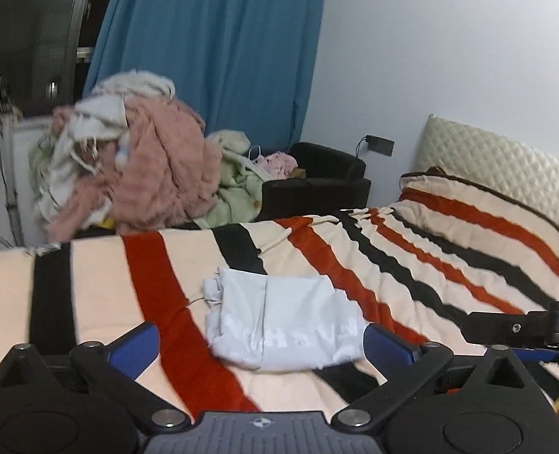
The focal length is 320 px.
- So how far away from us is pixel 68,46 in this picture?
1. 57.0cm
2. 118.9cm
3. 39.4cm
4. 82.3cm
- 2
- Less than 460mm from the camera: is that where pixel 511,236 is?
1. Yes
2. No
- 2
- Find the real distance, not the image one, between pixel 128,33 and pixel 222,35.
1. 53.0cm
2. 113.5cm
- 1
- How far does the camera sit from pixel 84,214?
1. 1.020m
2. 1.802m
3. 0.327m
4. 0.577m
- 1
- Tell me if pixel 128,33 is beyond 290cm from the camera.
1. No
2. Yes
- 1
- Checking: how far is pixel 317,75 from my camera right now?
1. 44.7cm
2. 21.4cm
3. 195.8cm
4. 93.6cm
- 3
